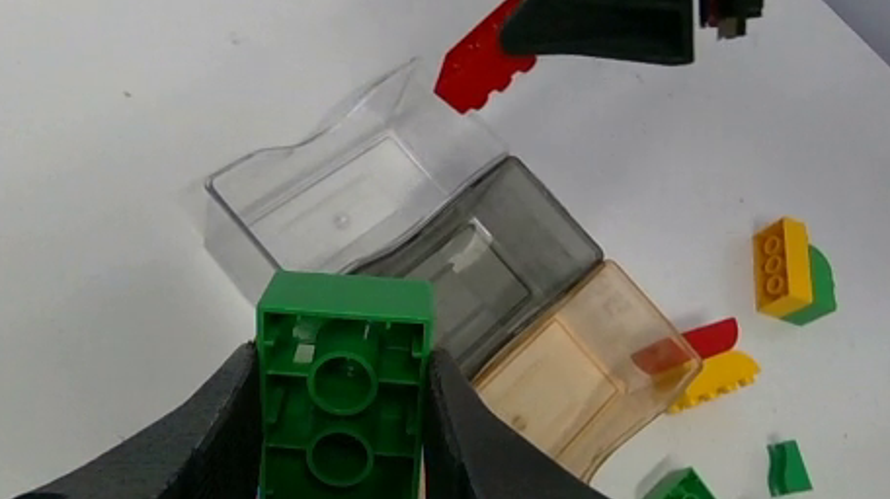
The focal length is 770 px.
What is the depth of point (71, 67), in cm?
45.3
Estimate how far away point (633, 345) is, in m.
0.45
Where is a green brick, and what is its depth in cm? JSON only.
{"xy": [789, 474], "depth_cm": 47.2}
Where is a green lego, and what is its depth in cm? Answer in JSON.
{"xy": [342, 338], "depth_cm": 14.1}
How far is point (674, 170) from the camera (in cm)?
56.8
